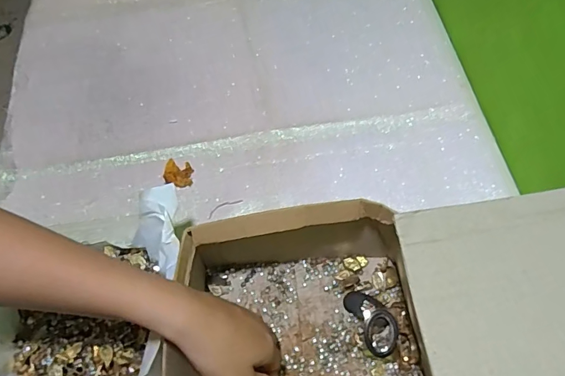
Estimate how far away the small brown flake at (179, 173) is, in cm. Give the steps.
Opposite edges: (162, 173), (193, 173)
Actual span ~ 3.7 cm
Apparent span = 193 - 162 = 31 px
Focal length ~ 430 px
Depth = focal length * actual span / apparent span = 430 * 3.7 / 31 = 51.3 cm
